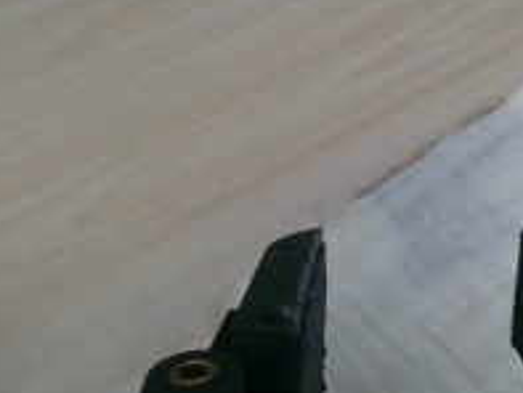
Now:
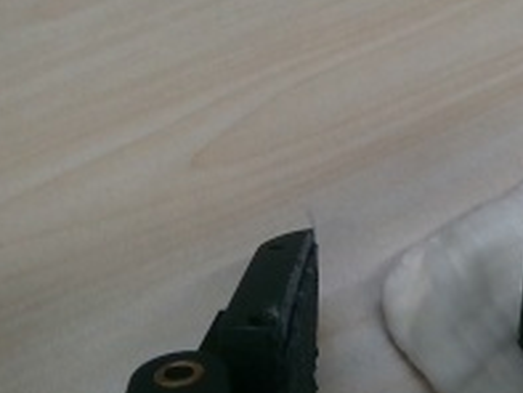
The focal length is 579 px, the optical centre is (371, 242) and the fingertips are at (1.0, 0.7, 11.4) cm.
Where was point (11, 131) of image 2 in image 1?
out of view
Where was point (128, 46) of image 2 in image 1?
[20, 129]
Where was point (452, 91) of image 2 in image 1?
[280, 150]
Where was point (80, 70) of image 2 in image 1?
out of view
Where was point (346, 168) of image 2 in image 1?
[199, 217]
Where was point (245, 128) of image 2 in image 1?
[119, 191]
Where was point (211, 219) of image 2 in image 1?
[94, 265]
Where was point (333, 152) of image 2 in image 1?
[189, 205]
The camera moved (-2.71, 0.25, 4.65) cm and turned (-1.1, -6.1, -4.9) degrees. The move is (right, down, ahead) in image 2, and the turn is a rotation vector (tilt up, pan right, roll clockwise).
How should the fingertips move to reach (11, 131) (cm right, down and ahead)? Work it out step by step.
In image 1: out of view, so can't triangulate
Depth ≈ 13.8 cm
Right of the camera = (x - centre x) * depth / focal length = (11 - 371) * 13.8 / 579 = -8.6 cm
Down from the camera = (y - centre y) * depth / focal length = (131 - 242) * 13.8 / 579 = -2.6 cm
From the fingertips = (right, down, depth) - fingertips = (-8.6, -2.6, 13.8) - (1.0, 0.7, 11.4) = (-9.6, -3.3, 2.4) cm
Between the fingers? no
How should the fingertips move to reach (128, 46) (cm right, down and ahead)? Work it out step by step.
In image 1: (20, 129)
Lens distortion: small
With the camera's turn undone = (20, 129) rotated by (1.1, 6.1, 4.9) degrees = (109, 98)
Shift in y = 98 - 46 = 52 px
Pixels from centre = 98 - 242 = -144 px
Depth = (focal length * move down - pixels from centre * move ahead) / shift = (579 * 0.25 - (-144) * 4.65) / 52 = (144.75 - (-669.6)) / 52 = 814.35 / 52 = 15.7 cm
Right of the camera = (x - centre x) * depth / focal length = (128 - 371) * 15.7 / 579 = -6.6 cm
Down from the camera = (y - centre y) * depth / focal length = (46 - 242) * 15.7 / 579 = -5.3 cm
From the fingertips = (right, down, depth) - fingertips = (-6.6, -5.3, 15.7) - (1.0, 0.7, 11.4) = (-7.6, -6.0, 4.3) cm
Between the fingers? no
